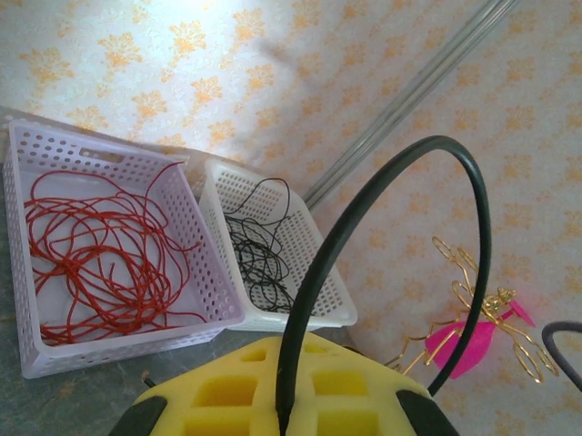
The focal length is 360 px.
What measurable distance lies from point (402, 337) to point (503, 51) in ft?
2.02

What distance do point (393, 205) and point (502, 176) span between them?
0.735 ft

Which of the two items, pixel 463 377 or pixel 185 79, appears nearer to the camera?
pixel 185 79

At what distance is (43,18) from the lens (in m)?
0.42

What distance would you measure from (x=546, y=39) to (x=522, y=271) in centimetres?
42.7

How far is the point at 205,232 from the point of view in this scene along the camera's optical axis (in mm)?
569

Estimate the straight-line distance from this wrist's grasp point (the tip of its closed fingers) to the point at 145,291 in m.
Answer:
0.47

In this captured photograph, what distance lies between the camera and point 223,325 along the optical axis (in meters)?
0.47

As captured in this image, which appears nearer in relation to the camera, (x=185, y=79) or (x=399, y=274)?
(x=185, y=79)

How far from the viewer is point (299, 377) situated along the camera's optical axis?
68 mm

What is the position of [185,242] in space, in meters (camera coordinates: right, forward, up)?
(-0.171, 0.602, -0.039)

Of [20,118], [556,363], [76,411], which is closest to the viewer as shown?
[76,411]

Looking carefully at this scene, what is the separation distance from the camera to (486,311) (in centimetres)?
53.2

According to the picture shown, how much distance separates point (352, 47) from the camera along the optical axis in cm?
65.1

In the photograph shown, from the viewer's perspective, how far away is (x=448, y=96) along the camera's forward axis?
2.483 ft

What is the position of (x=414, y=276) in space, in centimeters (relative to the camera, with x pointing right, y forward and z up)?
(27.3, 76.4, -12.4)

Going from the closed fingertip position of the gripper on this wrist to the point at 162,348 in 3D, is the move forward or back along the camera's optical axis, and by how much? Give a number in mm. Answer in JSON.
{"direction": "forward", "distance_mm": 367}

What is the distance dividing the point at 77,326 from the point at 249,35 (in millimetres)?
470

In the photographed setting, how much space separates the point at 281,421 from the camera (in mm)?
59

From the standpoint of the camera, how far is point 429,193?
30.04 inches

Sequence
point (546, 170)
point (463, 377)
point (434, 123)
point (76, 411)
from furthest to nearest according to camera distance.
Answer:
point (434, 123) → point (463, 377) → point (546, 170) → point (76, 411)

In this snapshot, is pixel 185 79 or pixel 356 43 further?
pixel 356 43

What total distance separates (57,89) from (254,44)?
293 millimetres

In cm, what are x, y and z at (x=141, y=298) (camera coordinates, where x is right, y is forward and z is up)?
(-20.2, 49.6, -11.1)

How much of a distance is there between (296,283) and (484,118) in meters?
0.50

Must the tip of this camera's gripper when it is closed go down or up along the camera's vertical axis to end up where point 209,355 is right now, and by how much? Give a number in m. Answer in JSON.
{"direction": "down", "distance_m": 0.165}

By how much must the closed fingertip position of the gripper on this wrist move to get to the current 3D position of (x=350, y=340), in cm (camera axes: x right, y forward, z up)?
(13.7, 67.9, -22.8)
